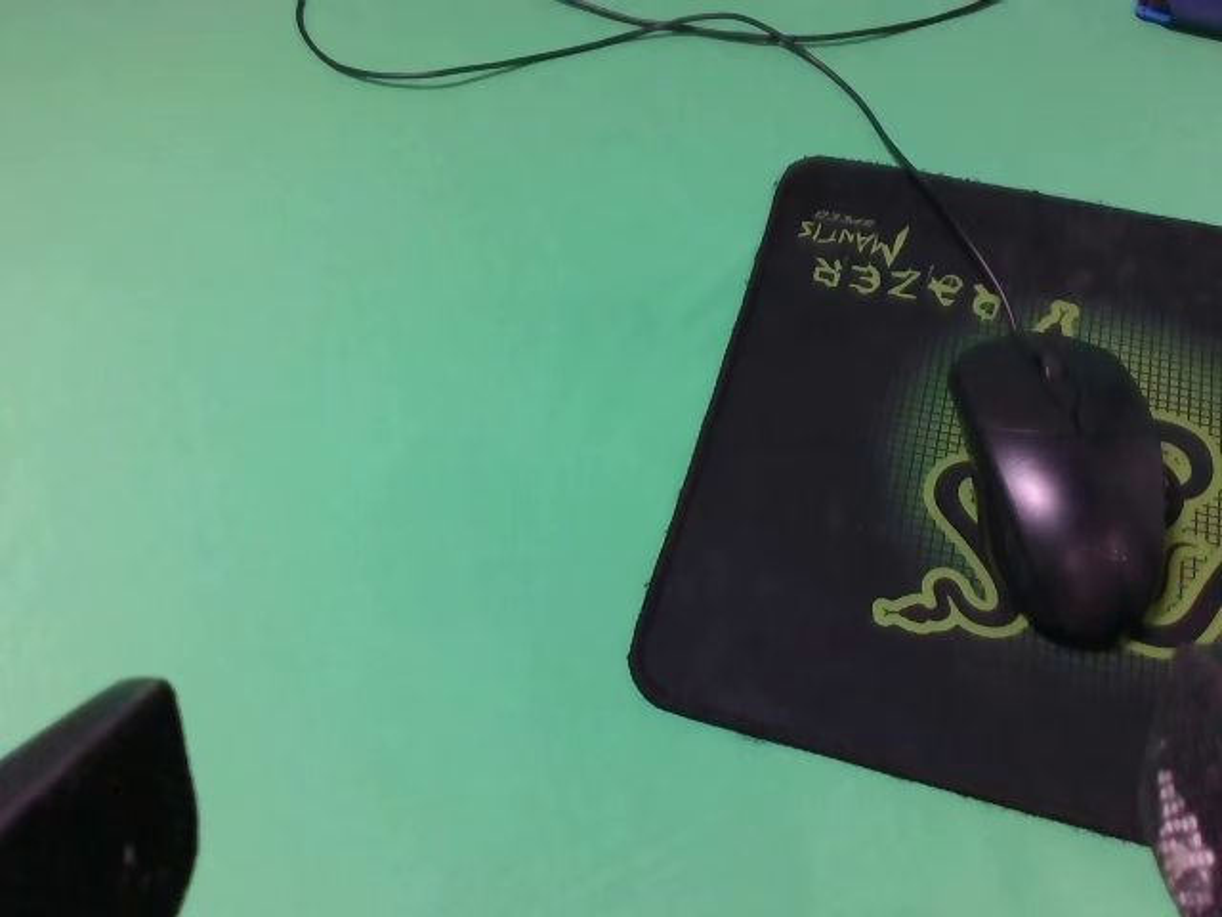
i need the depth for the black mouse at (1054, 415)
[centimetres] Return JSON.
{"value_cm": 37.4}
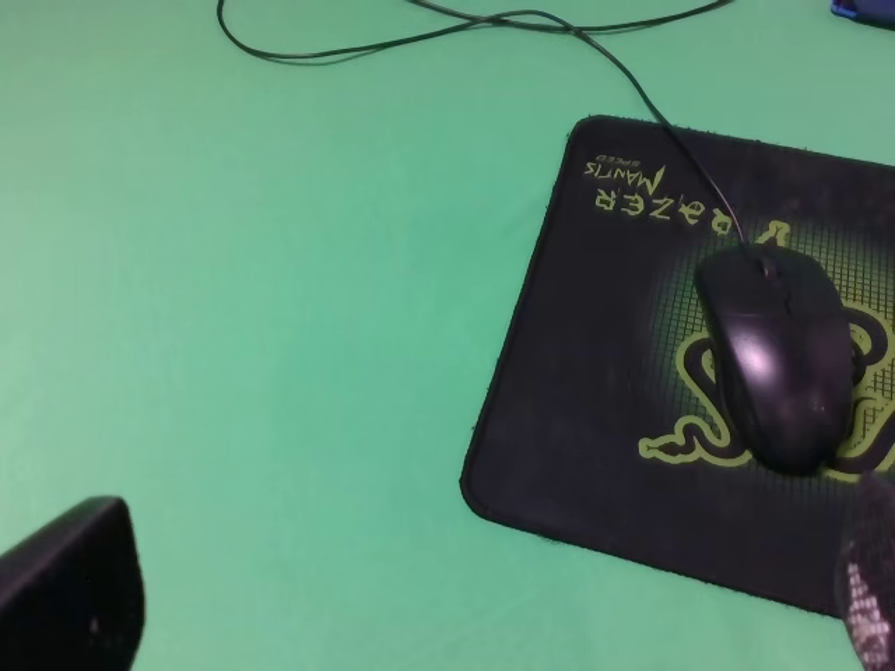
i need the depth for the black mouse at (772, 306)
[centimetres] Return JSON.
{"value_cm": 37.3}
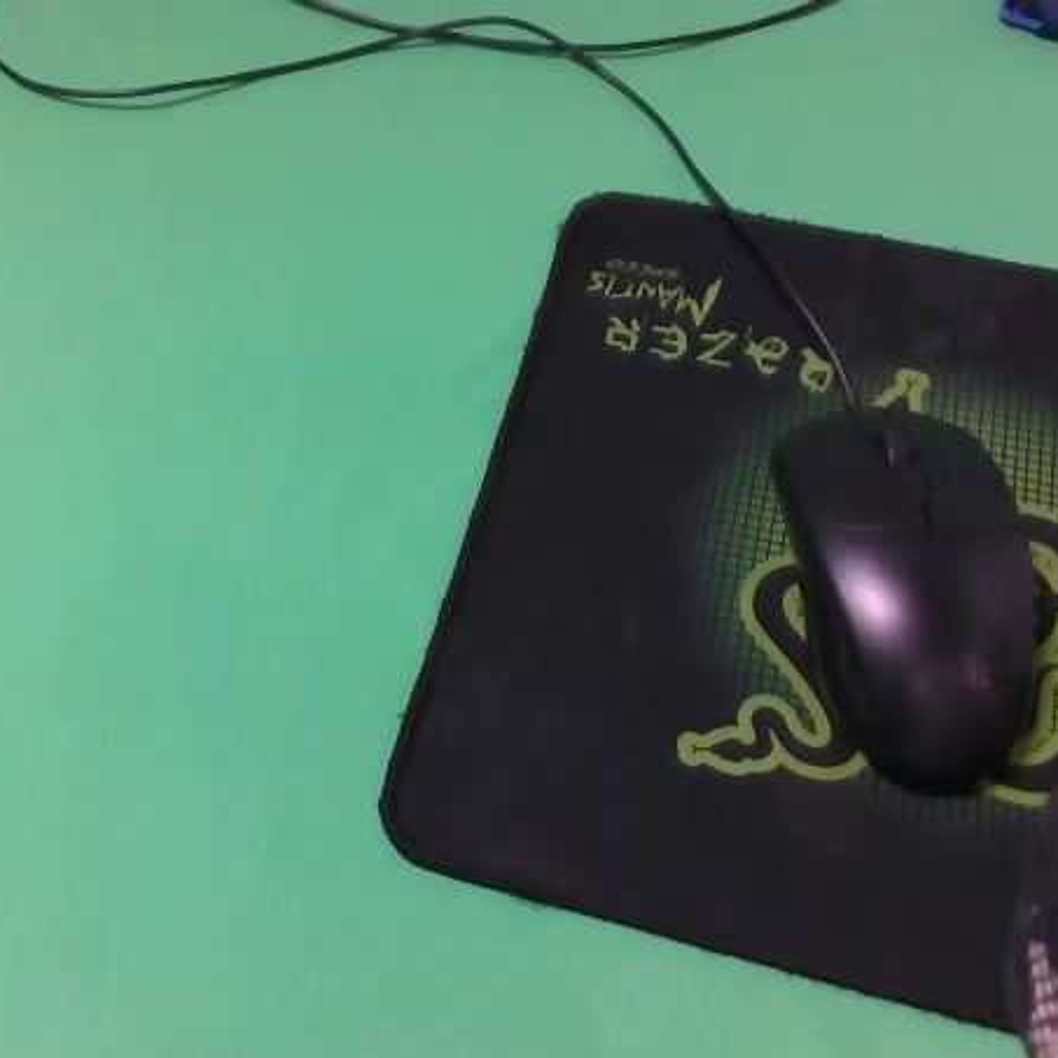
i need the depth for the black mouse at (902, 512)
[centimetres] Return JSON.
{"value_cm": 37.3}
